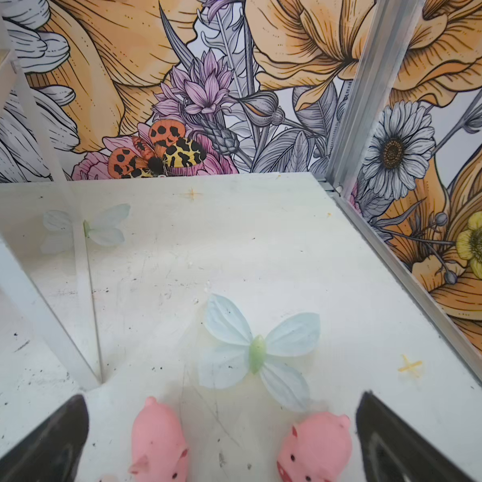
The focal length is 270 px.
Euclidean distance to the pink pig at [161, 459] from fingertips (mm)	84
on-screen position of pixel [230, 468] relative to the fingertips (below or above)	below
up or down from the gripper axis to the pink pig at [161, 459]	down
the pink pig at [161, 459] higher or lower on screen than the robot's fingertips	lower
